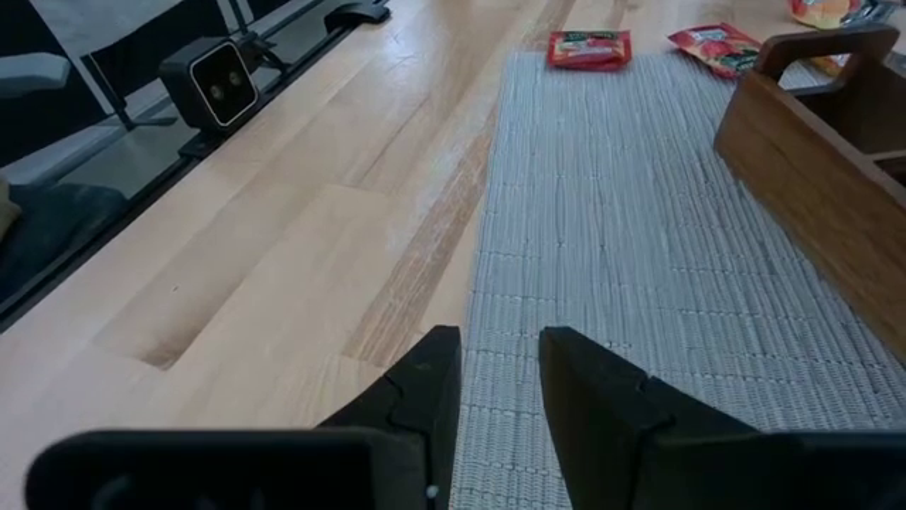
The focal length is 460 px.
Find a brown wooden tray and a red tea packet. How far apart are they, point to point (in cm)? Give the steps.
Brown wooden tray: at (810, 142), depth: about 21.2 cm
Red tea packet: at (581, 50), depth: about 36.5 cm
Gap across the image: about 12.9 cm
Depth gap = 36.5 - 21.2 = 15.3 cm
Distance = sqrt(gap across the image^2 + depth gap^2) = sqrt(12.9^2 + 15.3^2) = 20.0 cm
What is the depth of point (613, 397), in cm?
6.8
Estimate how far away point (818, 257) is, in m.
0.216
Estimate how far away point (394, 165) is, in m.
0.288
